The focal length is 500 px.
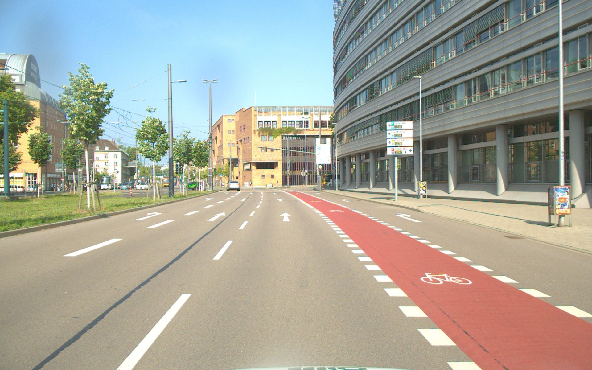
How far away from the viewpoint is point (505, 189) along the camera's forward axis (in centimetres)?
2859

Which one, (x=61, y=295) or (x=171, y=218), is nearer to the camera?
(x=61, y=295)

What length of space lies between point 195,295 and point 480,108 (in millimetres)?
26863

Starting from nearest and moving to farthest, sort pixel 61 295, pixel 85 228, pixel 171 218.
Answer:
pixel 61 295 < pixel 85 228 < pixel 171 218

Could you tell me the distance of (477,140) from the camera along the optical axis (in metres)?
32.2

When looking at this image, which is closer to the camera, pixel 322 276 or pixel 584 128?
pixel 322 276

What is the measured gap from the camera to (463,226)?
16.8 metres

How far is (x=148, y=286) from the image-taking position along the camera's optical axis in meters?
7.18

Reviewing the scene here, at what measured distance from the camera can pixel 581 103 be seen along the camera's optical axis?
21.9 m

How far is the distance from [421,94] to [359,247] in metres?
28.7

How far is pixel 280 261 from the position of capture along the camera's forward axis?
9.23 metres

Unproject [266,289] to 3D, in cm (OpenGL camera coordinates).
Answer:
(-49, -145, -706)

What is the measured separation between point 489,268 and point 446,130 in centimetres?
2672

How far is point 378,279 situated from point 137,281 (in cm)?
366

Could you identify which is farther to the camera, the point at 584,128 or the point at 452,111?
the point at 452,111

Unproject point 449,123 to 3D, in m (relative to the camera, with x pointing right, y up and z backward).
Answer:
(10.00, 3.75, -33.59)

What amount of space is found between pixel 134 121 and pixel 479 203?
25.1 metres

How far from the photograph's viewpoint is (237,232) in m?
14.4

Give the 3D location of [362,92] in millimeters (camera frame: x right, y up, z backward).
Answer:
(6683, 9224, -54010)

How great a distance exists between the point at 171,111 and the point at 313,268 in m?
30.9

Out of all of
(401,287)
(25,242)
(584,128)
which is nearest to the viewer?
(401,287)

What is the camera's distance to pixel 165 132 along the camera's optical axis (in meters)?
33.4

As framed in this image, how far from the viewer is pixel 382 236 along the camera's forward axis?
43.9 ft
